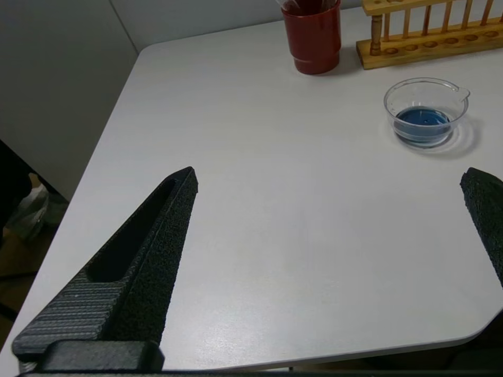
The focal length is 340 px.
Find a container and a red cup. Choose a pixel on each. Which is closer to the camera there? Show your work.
Container: pixel (425, 112), depth ~ 40.9 cm
Red cup: pixel (313, 37), depth ~ 46.6 cm
Depths: 40.9 < 46.6
Closer: container
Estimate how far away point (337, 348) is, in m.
0.26
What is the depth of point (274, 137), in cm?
42.5
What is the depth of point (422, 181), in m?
0.35
